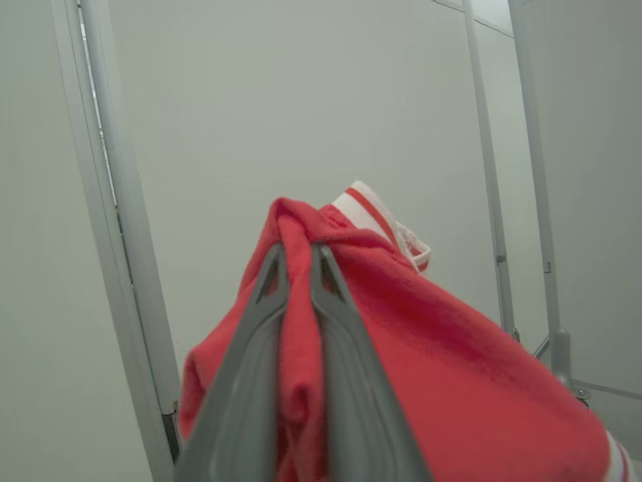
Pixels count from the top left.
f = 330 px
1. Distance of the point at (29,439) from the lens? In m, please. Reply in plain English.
Seen from the camera, the point at (29,439) lies at a depth of 0.365 m.
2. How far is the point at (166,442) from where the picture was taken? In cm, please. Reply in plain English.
The point at (166,442) sits 47.1 cm from the camera.
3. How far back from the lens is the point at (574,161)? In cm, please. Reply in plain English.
The camera sees the point at (574,161) at a depth of 75.4 cm.
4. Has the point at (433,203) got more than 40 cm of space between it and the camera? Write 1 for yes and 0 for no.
1
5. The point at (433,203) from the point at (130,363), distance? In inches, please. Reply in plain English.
From the point at (433,203) to the point at (130,363) it is 28.6 in.
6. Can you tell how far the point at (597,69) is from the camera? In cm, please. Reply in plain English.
The distance between the lens and the point at (597,69) is 68.6 cm.
